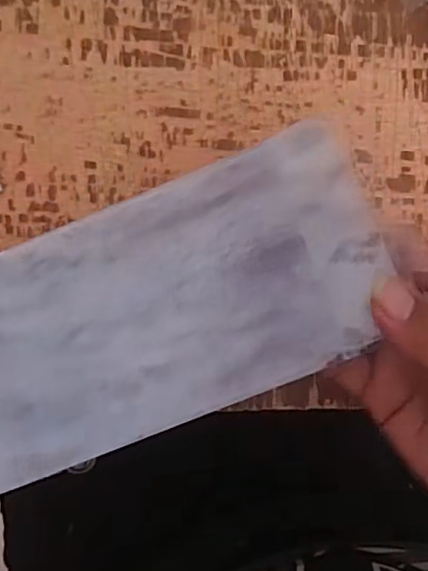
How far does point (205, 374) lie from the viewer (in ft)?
0.843

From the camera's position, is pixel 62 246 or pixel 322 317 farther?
pixel 62 246

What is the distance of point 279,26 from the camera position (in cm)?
31.7

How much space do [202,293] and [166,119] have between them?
4.36 inches

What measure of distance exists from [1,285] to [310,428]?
10.90 inches

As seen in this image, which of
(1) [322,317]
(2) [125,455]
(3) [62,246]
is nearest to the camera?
(1) [322,317]

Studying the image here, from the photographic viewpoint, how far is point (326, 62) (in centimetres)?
31.5

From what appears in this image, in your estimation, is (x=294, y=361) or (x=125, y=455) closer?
(x=294, y=361)

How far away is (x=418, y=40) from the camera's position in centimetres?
31.6

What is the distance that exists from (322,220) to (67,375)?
0.451ft

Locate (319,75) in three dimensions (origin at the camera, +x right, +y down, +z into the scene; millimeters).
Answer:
(60, -118, 315)

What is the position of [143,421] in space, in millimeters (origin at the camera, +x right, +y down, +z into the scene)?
(-31, 62, 264)

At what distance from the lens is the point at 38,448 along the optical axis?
0.892ft

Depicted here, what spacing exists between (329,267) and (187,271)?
0.064 metres

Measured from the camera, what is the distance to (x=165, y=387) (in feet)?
0.858

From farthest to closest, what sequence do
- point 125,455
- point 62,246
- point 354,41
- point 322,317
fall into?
1. point 125,455
2. point 354,41
3. point 62,246
4. point 322,317

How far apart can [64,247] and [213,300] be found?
7.8cm

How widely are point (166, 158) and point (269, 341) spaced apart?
0.122m

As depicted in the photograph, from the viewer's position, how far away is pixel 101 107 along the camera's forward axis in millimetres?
316

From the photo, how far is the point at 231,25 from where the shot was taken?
12.48 inches

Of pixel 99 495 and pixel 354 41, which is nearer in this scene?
pixel 354 41

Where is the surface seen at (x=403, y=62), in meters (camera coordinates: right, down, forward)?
(0.109, -0.128, 0.315)

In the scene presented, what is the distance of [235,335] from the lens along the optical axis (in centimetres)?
25.6
